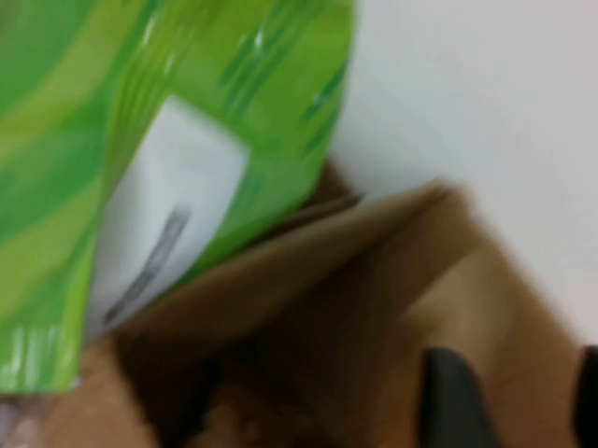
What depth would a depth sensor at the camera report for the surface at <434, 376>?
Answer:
About 10.1 cm
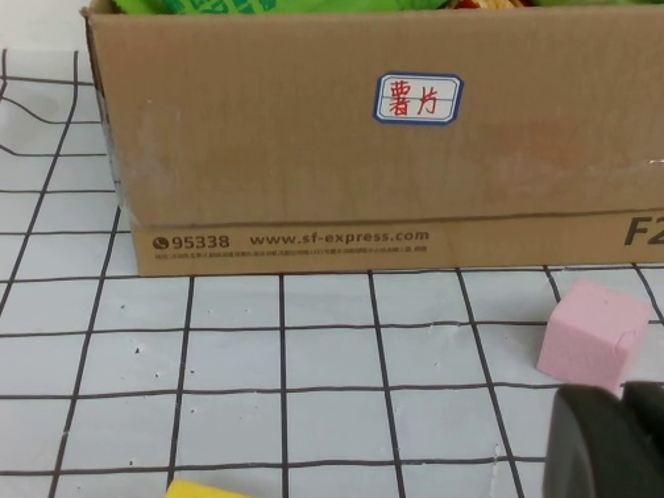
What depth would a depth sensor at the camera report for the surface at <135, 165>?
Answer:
About 36.7 cm
